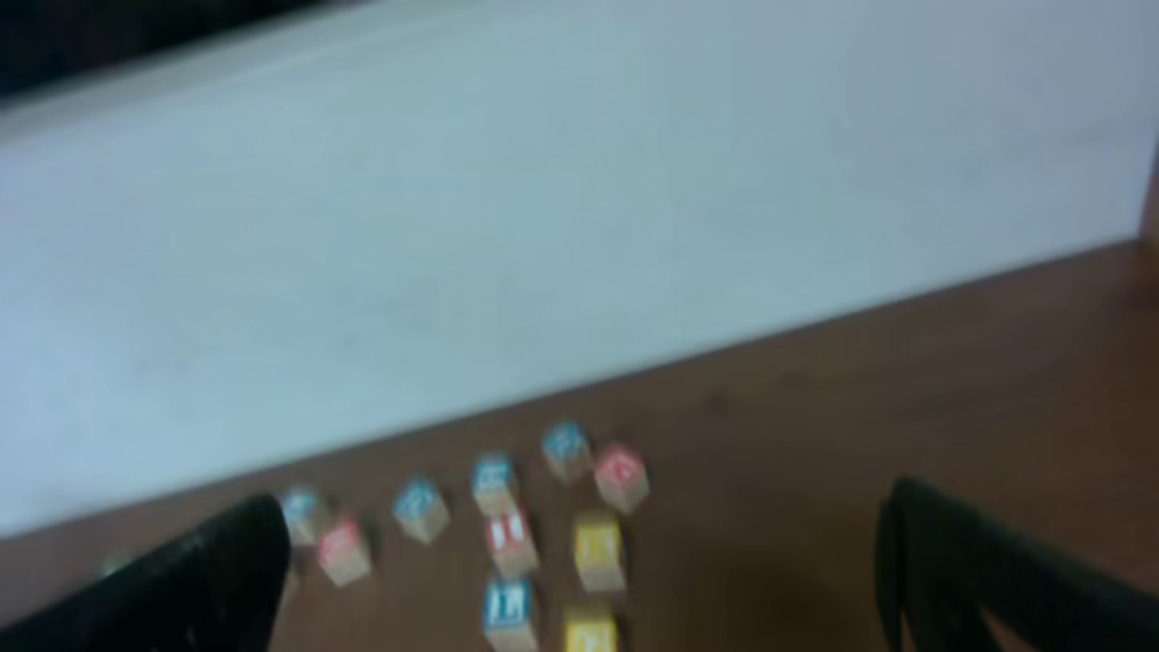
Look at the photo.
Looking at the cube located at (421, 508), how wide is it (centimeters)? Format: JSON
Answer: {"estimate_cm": 4.7}
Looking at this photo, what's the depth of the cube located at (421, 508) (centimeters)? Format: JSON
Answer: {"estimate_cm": 47.9}
